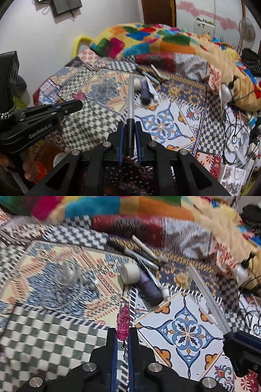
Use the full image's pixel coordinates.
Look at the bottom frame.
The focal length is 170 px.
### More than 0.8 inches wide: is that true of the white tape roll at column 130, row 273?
Yep.

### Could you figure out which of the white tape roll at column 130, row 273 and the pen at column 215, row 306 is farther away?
white tape roll

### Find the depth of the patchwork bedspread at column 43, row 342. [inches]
9.0

